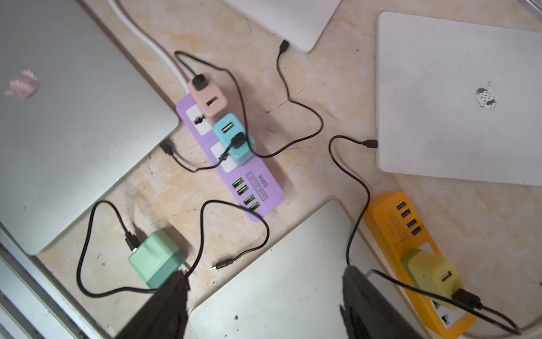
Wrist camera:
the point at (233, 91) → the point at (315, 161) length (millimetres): 138
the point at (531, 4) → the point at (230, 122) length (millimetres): 544
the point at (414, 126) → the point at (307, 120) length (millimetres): 143
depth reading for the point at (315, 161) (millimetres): 306
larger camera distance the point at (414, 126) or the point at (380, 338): point at (414, 126)
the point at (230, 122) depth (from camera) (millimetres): 220
